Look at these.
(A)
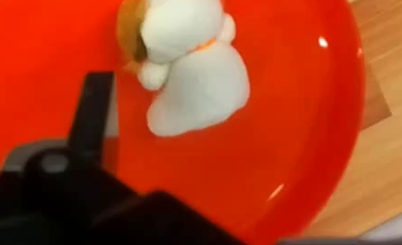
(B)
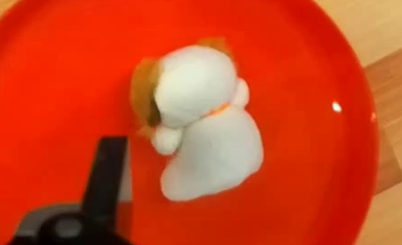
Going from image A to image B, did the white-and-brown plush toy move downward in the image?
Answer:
yes
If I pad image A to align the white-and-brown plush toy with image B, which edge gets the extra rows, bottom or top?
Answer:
top
